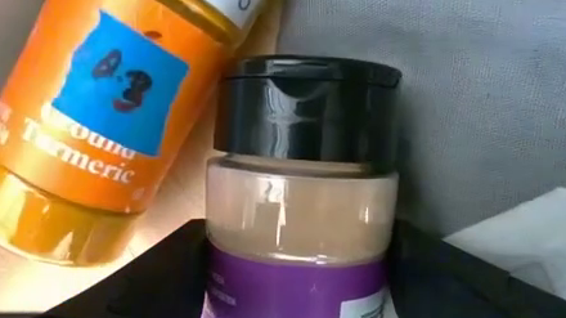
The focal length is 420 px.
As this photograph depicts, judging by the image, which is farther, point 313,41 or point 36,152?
point 313,41

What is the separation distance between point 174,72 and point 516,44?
0.08 m

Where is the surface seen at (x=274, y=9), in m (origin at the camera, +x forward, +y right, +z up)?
(0.117, -0.003, 0.042)

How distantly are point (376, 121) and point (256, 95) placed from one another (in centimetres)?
2.5

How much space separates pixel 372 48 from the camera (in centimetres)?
10.5

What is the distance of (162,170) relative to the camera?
102 mm

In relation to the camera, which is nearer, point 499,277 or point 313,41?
point 499,277

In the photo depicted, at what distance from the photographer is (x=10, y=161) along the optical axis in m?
0.08

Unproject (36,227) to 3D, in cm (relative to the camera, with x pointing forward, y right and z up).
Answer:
(8.6, -5.4, -1.5)

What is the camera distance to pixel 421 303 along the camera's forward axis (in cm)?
8.7

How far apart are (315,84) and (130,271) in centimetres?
4.9

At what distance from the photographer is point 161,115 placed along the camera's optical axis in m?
0.09

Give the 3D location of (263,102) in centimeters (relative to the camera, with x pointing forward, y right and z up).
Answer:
(8.3, -0.4, 1.1)

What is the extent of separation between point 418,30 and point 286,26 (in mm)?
33

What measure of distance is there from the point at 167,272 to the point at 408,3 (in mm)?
81

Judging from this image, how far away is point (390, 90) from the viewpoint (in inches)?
3.49

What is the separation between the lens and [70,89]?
0.08 metres

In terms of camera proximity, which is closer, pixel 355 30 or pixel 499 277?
pixel 499 277

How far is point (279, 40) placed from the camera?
11.2cm

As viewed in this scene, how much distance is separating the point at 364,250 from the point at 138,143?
54mm

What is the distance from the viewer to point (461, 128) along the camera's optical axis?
10.2cm
